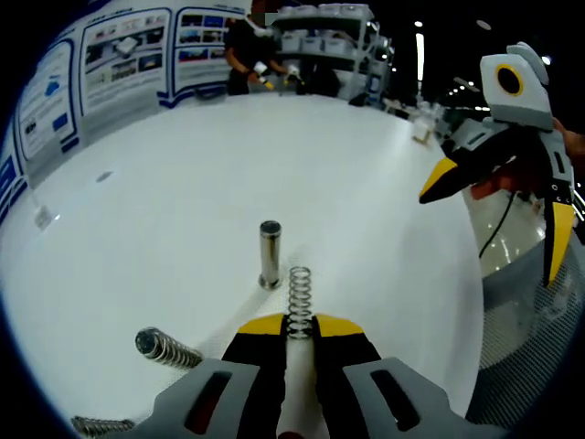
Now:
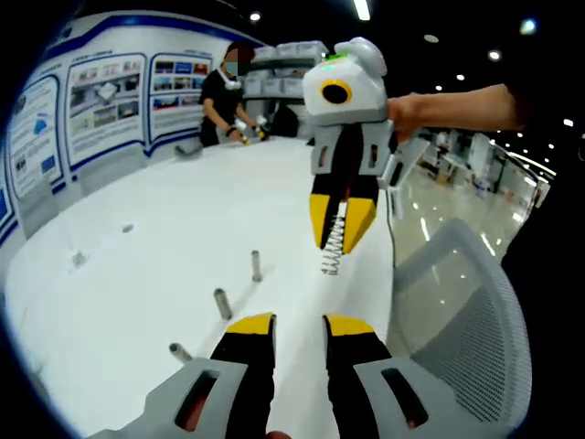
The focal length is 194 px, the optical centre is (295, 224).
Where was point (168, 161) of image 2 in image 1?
[182, 107]
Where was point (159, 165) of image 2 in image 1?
[173, 111]
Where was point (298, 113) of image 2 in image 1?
[338, 75]
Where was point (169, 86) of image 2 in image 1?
[197, 39]
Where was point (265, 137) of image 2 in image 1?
[301, 92]
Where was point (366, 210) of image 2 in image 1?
moved
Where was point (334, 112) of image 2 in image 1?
moved
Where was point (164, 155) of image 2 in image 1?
[189, 108]
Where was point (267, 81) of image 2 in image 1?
[306, 39]
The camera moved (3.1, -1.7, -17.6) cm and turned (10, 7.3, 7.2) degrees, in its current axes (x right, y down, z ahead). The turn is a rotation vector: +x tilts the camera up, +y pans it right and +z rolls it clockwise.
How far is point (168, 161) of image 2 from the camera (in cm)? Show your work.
Same point in image 1: (182, 107)
Lens distortion: too large to triangulate
Estimated depth ≈ 89.9 cm
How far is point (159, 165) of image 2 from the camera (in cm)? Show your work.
Same point in image 1: (173, 111)
Lens distortion: too large to triangulate
Estimated depth ≈ 82.4 cm
